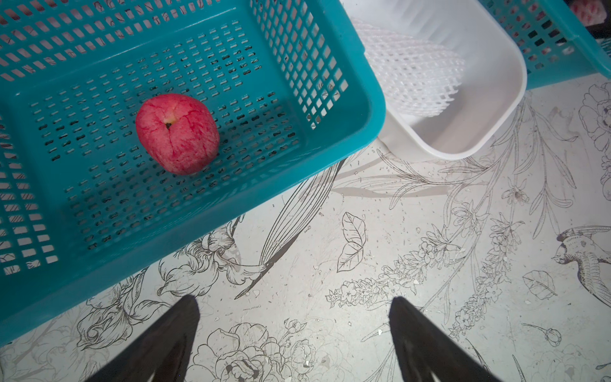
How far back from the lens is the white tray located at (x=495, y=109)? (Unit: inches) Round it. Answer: Close to 9 in.
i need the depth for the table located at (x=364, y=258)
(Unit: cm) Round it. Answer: Looks like 25 cm.
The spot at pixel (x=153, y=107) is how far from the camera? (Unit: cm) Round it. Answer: Somewhere near 18 cm.
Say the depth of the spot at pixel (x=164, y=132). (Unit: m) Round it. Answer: The spot at pixel (x=164, y=132) sits about 0.18 m away.
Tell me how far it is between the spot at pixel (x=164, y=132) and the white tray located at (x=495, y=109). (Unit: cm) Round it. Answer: Somewhere around 34 cm.
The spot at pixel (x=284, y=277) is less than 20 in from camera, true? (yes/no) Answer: yes
